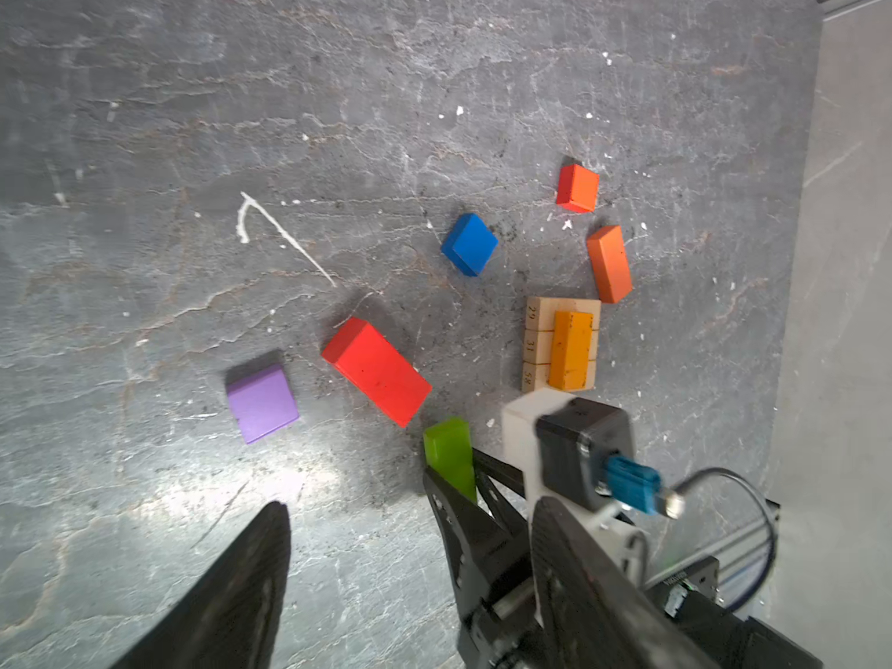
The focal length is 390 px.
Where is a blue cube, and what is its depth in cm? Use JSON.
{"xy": [469, 244], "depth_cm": 26.5}
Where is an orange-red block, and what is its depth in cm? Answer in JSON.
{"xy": [361, 353], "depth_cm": 21.8}
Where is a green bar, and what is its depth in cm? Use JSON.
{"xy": [446, 438], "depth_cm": 25.8}
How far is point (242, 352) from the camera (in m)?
0.216
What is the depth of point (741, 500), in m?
0.553
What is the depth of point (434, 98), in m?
0.261
